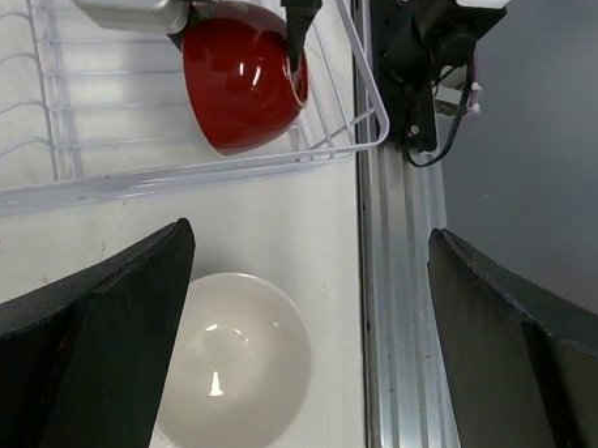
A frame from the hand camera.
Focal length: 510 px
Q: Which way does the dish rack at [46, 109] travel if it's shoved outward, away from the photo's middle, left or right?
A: Left.
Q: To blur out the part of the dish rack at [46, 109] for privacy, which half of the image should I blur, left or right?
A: Left.
